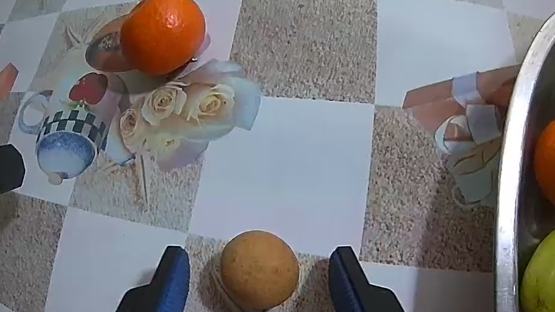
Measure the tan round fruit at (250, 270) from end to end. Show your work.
True size ≈ 2.5 cm
Edges: (220, 270), (298, 270)
Size in the image = 298 - 220 = 78 px
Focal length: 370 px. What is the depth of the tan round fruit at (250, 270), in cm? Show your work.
Depth = focal length × true size / size in the image = 370 × 2.5 / 78 = 11.9 cm
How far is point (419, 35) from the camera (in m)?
0.148
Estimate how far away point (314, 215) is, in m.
0.136
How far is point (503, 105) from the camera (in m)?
0.130
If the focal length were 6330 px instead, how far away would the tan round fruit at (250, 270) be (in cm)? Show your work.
Depth = focal length × true size / size in the image = 6330 × 2.5 / 78 = 202.9 cm
